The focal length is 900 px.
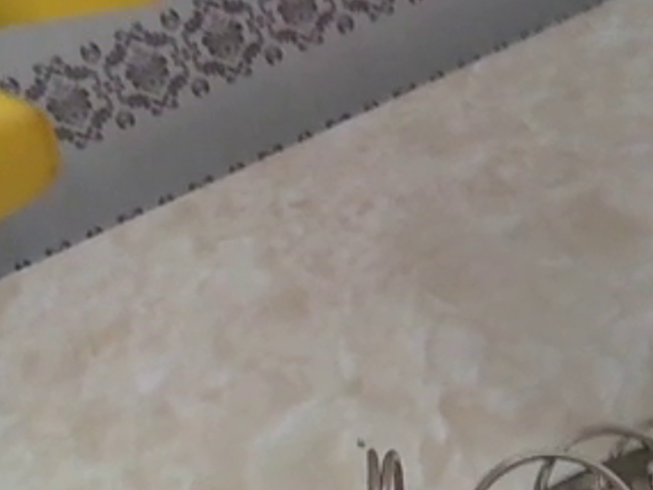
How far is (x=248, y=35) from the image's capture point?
0.665m

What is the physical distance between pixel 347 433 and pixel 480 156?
0.722 ft

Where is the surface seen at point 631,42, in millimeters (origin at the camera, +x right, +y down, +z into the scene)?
(213, -142, 617)

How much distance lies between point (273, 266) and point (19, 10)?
14.30 inches

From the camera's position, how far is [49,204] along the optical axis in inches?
26.84

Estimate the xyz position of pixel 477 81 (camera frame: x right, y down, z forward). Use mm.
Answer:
(109, -118, 641)

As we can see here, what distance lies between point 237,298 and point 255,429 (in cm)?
10.4

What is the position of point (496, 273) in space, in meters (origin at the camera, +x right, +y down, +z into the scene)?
(0.091, 0.015, 0.479)

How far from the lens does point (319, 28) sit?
680 mm

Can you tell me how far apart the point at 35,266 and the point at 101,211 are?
3.42 inches

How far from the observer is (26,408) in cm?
51.3

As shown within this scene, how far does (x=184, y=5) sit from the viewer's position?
2.099 feet

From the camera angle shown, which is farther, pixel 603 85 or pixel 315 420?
pixel 603 85

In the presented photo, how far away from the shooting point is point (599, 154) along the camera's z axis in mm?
531

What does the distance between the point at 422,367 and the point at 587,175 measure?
0.164 meters

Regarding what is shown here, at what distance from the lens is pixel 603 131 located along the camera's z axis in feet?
1.800

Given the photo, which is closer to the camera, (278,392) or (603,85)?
(278,392)

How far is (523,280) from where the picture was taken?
0.468 meters

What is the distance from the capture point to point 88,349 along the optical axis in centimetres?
53.7

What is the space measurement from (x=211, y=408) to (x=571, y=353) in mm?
183
